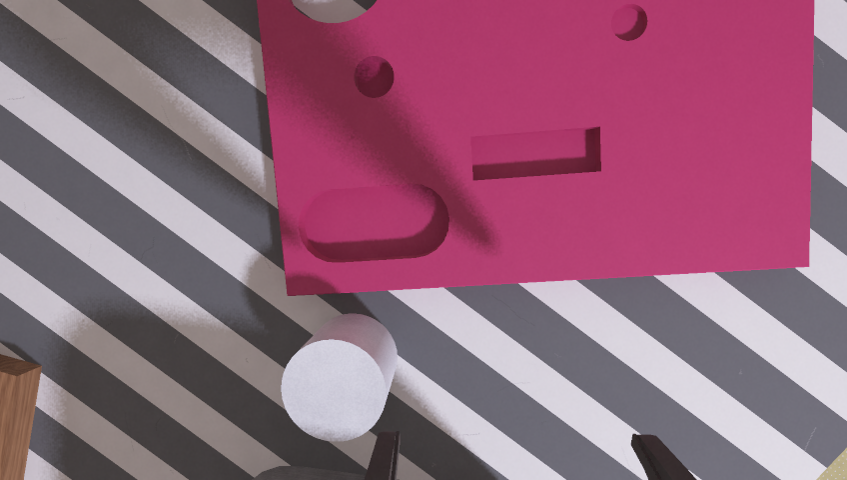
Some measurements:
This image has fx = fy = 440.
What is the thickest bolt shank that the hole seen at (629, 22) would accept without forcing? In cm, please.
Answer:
1.4
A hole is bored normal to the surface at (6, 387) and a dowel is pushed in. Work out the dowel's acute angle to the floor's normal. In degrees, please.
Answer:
0
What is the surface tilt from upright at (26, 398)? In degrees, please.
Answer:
0
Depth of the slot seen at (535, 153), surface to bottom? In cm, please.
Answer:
0.7
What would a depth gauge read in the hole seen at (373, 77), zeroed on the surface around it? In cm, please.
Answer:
0.9
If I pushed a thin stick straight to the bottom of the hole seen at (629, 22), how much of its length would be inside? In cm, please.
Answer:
0.4
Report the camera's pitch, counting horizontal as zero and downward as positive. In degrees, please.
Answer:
83
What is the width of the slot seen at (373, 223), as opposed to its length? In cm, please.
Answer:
3.1
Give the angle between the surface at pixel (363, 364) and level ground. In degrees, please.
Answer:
0
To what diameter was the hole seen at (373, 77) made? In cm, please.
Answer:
1.6
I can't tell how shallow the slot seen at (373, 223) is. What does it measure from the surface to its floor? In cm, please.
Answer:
0.8
